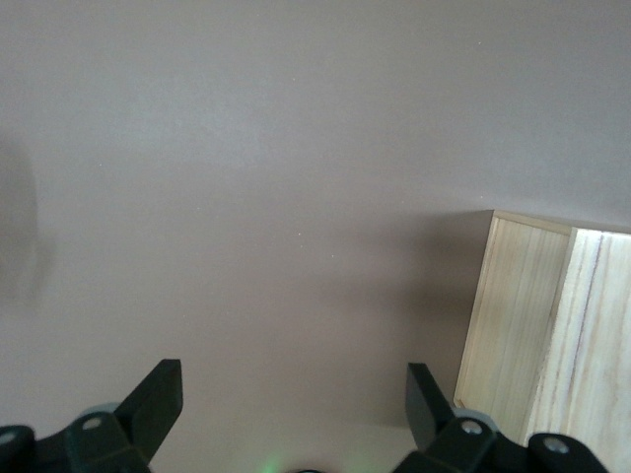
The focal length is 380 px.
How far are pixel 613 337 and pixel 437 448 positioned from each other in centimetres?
46.5

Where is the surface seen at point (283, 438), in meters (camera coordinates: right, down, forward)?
(-0.065, 0.365, 0.702)

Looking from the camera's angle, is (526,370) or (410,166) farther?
(410,166)

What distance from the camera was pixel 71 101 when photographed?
0.608 m

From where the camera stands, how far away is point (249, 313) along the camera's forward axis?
0.662 meters

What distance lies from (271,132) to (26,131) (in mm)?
402

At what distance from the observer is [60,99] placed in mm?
608

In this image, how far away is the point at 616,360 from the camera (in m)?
0.437

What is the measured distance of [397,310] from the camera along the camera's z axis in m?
0.656

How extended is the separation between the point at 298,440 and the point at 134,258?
17.37 inches

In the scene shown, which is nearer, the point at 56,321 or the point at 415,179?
the point at 415,179

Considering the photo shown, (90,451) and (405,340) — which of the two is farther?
(405,340)

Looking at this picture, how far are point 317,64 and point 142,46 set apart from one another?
27.6 cm

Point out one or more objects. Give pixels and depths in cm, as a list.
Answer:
- wooden box (552, 334): 43.3 cm

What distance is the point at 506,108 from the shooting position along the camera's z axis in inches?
23.53

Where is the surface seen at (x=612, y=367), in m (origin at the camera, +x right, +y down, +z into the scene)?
(0.340, 0.146, 0.438)

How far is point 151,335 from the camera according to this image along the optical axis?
67.4cm

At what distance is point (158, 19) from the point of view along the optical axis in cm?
58.5
